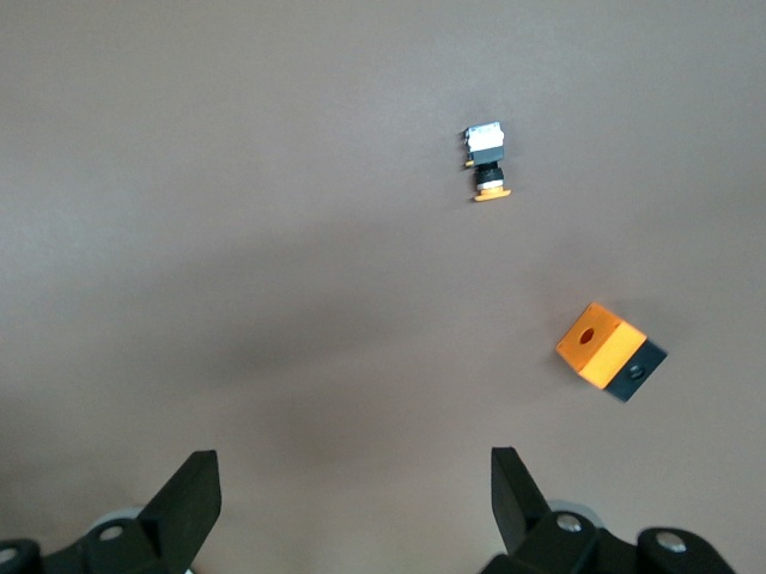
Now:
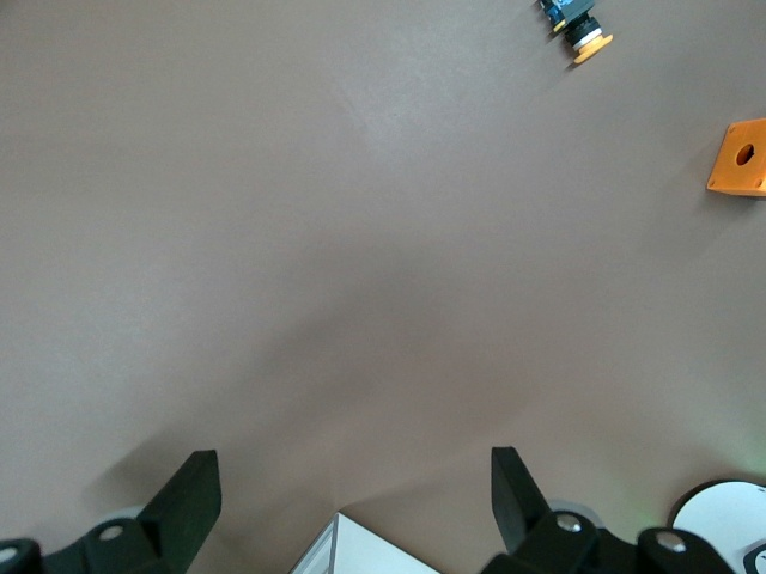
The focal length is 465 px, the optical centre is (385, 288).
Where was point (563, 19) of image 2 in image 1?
[472, 160]
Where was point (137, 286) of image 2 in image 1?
[10, 237]
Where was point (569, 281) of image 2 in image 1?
[410, 381]
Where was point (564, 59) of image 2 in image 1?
[468, 191]
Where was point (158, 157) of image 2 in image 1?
[71, 130]
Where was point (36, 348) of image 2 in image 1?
out of view
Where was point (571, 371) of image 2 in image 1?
[386, 458]
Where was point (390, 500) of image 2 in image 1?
hidden
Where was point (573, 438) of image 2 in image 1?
[370, 516]
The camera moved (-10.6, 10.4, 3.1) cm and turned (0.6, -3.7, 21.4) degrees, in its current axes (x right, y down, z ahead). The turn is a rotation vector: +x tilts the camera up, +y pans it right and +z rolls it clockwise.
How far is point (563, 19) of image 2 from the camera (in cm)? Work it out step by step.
Match in image 1: (472, 160)
Lens distortion: small
With the camera's turn undone = (472, 160) rotated by (-0.6, 3.7, -21.4) degrees = (450, 135)
Disparity in y = 135 - 19 = 116 px
Pixels from centre = 135 - 288 = -153 px
Depth = (focal length × move down - pixels from centre × move ahead) / disparity = (465 × 10.4 - (-153) × 3.1) / 116 = (4836 - (-474.3)) / 116 = 5310.3 / 116 = 45.8 cm
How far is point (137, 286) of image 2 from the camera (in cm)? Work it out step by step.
Match in image 1: (10, 237)
Lens distortion: small
With the camera's turn undone = (10, 237) rotated by (-0.6, 3.7, -21.4) degrees = (64, 372)
Disparity in y = 372 - 286 = 86 px
Pixels from centre = 372 - 288 = 84 px
Depth = (focal length × move down - pixels from centre × move ahead) / disparity = (465 × 10.4 - 84 × 3.1) / 86 = (4836 - 260.4) / 86 = 4575.6 / 86 = 53.2 cm
